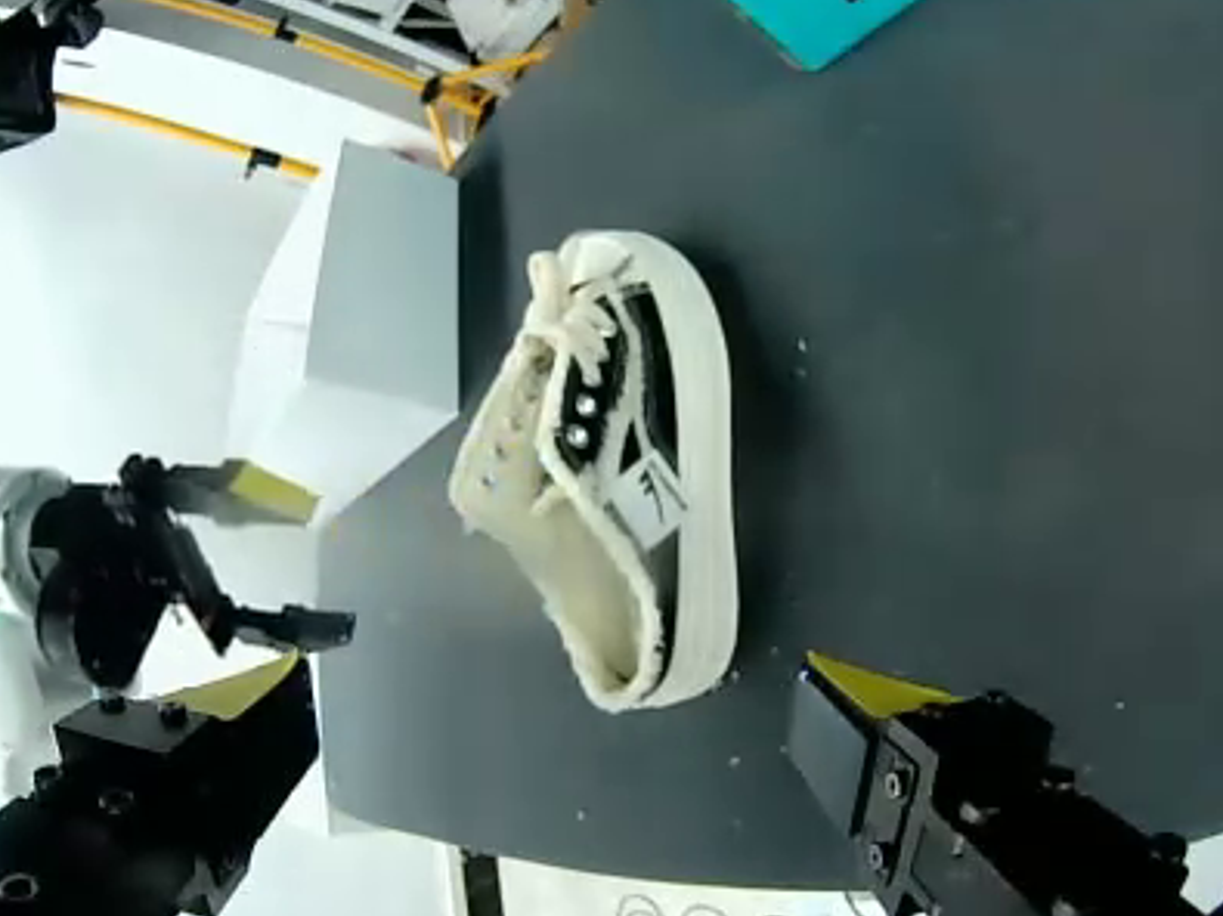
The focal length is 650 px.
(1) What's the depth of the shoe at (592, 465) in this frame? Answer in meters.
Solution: 0.284 m
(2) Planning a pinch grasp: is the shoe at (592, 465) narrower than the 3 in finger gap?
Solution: no
